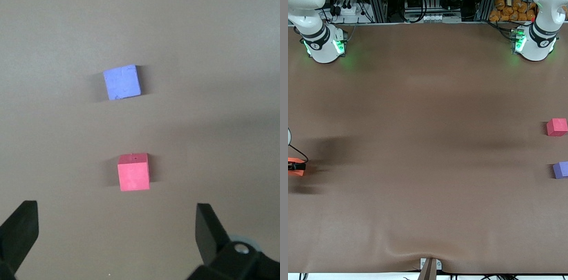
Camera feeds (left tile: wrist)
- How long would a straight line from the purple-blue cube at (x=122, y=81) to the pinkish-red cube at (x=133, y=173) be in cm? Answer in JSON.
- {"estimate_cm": 18.6}
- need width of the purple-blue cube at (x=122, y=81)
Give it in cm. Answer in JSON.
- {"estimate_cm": 6.5}
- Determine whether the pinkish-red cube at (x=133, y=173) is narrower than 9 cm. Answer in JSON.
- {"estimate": true}
